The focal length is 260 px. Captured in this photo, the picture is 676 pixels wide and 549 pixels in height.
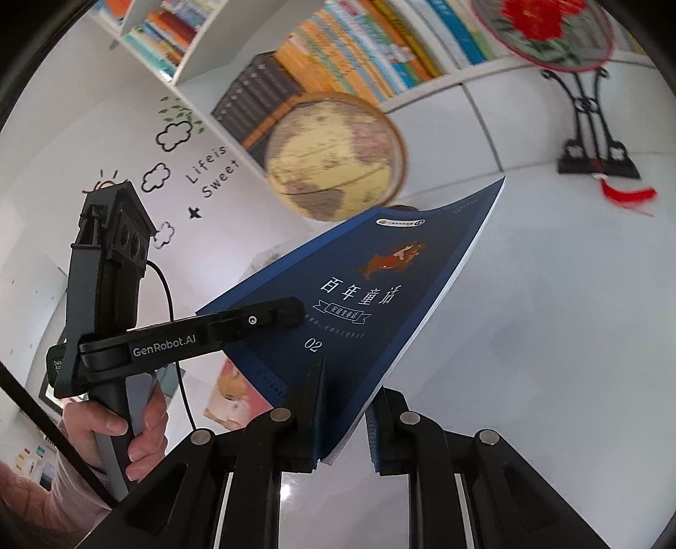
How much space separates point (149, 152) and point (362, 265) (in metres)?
1.879

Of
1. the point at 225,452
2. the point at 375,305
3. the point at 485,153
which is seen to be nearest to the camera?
the point at 225,452

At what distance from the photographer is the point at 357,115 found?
26.7cm

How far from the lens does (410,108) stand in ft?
1.095

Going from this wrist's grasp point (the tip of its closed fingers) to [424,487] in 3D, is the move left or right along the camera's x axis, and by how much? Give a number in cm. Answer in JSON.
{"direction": "right", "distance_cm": 1.9}

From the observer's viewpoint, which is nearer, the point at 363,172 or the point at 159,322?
the point at 363,172

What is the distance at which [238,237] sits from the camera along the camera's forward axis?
5.560ft

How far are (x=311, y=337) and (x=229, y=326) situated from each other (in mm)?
49

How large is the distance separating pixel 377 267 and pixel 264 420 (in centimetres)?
13.9

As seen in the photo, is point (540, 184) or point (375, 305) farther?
point (540, 184)

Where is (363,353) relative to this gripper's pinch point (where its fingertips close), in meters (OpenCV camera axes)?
(0.010, -0.009, 0.001)

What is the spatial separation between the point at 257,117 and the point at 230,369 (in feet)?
1.672

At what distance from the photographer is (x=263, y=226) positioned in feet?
6.113

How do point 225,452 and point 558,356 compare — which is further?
point 558,356

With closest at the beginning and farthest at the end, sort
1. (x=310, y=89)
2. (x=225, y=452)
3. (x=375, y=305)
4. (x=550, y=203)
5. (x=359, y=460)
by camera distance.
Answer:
(x=225, y=452)
(x=375, y=305)
(x=359, y=460)
(x=550, y=203)
(x=310, y=89)

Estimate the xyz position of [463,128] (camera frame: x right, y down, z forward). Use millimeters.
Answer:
(201, -283, 326)

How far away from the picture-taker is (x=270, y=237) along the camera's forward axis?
6.246ft

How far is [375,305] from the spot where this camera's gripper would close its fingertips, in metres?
0.047

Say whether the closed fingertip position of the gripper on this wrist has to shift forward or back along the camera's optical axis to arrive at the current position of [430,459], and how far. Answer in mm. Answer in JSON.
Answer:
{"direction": "back", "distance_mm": 72}

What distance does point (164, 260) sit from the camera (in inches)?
51.39

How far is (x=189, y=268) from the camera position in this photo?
142.7cm

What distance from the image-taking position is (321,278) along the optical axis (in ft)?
0.651

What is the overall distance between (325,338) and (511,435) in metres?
0.170

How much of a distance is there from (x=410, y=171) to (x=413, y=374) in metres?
0.377

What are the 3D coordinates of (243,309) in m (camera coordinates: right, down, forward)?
(-0.059, 0.006, 0.149)

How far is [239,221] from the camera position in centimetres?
171.0

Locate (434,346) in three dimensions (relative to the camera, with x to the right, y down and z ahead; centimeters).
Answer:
(9.7, 4.9, 25.7)
